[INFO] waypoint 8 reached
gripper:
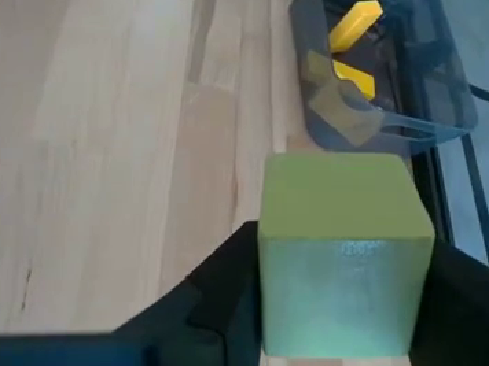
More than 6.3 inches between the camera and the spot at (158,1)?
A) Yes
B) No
A) Yes
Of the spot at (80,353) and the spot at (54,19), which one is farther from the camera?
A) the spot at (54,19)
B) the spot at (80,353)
A) the spot at (54,19)
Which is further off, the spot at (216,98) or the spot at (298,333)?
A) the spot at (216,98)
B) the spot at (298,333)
A) the spot at (216,98)
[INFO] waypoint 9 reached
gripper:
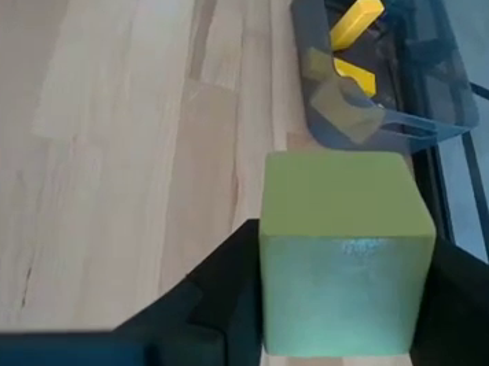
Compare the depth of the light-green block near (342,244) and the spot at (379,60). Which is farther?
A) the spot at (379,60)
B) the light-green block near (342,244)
A) the spot at (379,60)
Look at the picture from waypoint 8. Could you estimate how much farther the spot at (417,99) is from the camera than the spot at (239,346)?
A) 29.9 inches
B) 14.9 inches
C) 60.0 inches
B) 14.9 inches
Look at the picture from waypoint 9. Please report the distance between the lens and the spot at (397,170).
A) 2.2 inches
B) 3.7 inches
B) 3.7 inches
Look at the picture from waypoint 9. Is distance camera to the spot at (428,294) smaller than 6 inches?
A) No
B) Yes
B) Yes
